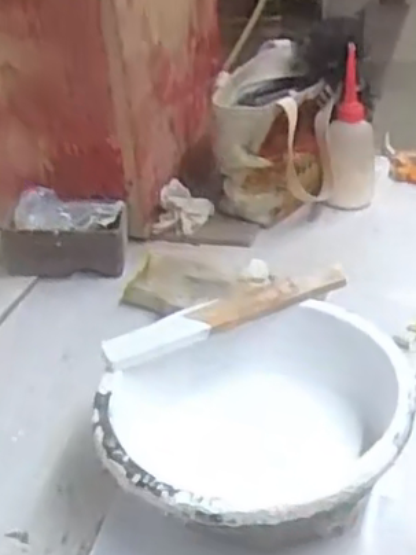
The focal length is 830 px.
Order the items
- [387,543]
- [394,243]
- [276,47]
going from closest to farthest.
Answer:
[387,543], [394,243], [276,47]

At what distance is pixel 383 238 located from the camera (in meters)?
0.908

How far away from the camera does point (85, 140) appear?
2.874 feet

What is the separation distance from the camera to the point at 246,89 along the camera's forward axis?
974 millimetres

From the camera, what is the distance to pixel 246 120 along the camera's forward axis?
88.4cm

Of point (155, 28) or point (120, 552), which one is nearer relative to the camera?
point (120, 552)

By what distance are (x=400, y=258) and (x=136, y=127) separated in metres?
0.309

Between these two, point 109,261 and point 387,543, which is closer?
point 387,543

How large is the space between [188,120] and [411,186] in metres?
0.287

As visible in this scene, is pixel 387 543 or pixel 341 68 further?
pixel 341 68

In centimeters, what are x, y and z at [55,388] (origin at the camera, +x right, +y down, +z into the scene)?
(-13.4, 9.9, 74.0)

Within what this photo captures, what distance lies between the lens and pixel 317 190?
0.976 metres

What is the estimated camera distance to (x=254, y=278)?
840 millimetres

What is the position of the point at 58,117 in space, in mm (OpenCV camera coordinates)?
(-150, -161, 862)

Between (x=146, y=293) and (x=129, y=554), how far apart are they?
1.039 ft

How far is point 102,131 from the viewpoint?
2.851 feet

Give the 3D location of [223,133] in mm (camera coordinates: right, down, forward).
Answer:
(17, -151, 883)

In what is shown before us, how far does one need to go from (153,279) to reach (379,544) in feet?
1.236

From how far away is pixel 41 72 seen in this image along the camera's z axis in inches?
32.85

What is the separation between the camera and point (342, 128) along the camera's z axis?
0.951 m

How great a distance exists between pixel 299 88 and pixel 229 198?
0.527 feet

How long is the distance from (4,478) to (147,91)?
429mm

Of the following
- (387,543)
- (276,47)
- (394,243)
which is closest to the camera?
(387,543)
